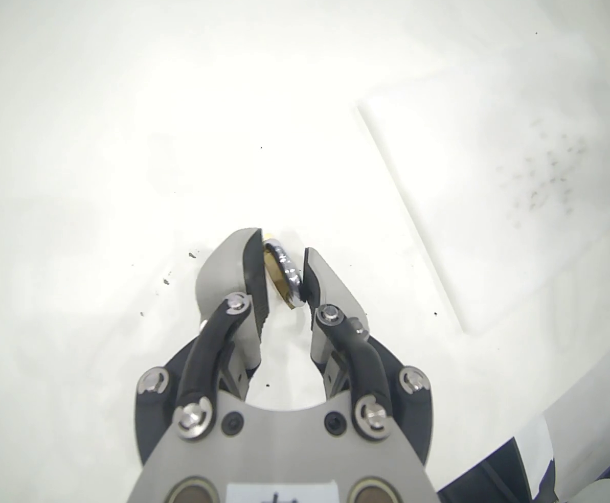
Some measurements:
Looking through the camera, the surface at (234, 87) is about 16 cm away.
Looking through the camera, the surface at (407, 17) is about 19 cm away.
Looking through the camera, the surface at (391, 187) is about 18 cm away.
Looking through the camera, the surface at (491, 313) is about 20 cm away.
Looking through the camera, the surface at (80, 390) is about 14 cm away.
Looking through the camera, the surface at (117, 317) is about 14 cm away.
